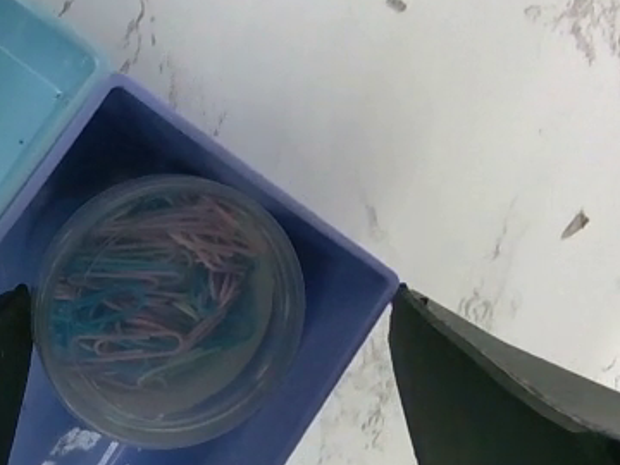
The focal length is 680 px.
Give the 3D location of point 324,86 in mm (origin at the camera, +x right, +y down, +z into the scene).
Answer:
(4, -45, 211)

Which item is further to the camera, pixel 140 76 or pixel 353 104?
pixel 353 104

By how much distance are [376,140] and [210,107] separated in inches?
2.19

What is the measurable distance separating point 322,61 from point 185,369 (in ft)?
0.36

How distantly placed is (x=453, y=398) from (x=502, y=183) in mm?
141

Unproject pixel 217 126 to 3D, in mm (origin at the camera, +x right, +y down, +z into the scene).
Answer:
(-28, -32, 199)

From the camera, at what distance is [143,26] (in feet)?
0.61

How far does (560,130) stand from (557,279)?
0.05m

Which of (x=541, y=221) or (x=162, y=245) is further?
(x=541, y=221)

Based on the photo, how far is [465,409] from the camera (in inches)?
4.28

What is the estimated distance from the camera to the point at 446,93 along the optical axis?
0.23 m

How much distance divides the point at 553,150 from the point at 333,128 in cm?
8.5

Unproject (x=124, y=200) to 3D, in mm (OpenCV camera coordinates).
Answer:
(-40, -7, 141)

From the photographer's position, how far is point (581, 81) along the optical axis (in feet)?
0.82

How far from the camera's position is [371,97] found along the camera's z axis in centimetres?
21.8

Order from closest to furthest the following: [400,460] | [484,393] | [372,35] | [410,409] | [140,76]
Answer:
[484,393] → [410,409] → [140,76] → [372,35] → [400,460]

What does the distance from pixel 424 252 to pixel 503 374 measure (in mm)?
133

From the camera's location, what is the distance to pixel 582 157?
253 mm

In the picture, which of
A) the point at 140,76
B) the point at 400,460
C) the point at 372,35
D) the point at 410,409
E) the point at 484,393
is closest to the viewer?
the point at 484,393

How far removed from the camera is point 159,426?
14.6cm

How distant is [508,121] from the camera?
0.785 ft

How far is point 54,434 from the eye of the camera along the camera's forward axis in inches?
7.40

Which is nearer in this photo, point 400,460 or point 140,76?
point 140,76
